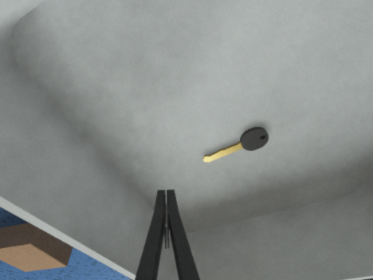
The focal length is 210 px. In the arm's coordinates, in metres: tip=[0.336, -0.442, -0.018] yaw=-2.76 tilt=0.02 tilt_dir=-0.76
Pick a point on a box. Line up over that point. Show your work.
Box: at (28, 248)
Where the gripper would land: (165, 148)
Offset right in the picture ~ -0.162 m
Offset up in the picture ~ -0.125 m
Picture right, in the arm's axes = (cos(yaw), sin(yaw)) = (cos(-2.76), sin(-2.76)) = (-0.928, -0.372)
Picture up, in the arm's axes = (-sin(yaw), cos(yaw)) = (0.372, -0.928)
Move = offset right * picture right + offset up * picture up = -0.162 * (-0.928, -0.372) + (-0.125) * (0.372, -0.928) = (0.104, 0.176) m
Target = tip + move = (0.336, -0.442) + (0.104, 0.176) = (0.440, -0.266) m
Distance to move = sqrt(0.104**2 + 0.176**2) = 0.204 m
Lined up to begin with (within 0.02 m)? 0.204 >= 0.02, so no
